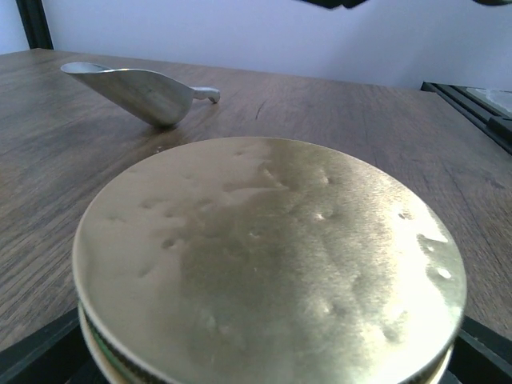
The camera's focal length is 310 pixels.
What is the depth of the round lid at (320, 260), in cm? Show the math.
Real size ≈ 7.8 cm
Edges: (73, 260), (461, 260)
Size in the image = 461 - 73 = 388 px
Distance from the camera = focal length × real size / size in the image = 310 × 7.8 / 388 = 6.2 cm
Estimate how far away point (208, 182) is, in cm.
8.4
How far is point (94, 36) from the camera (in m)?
0.595
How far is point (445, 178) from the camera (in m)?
0.249
